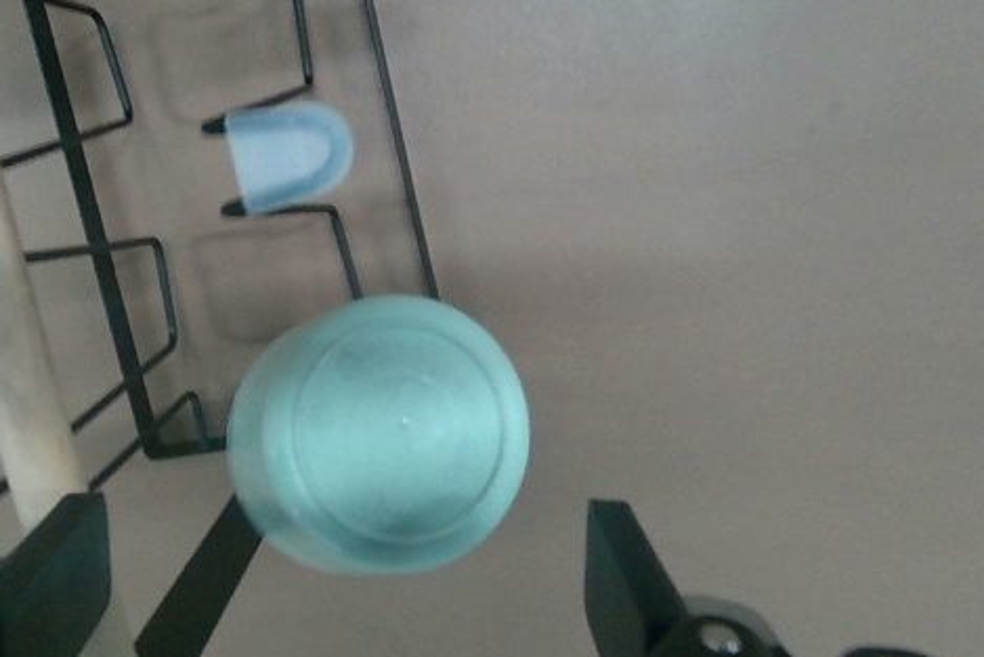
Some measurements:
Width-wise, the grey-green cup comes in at eight centimetres.
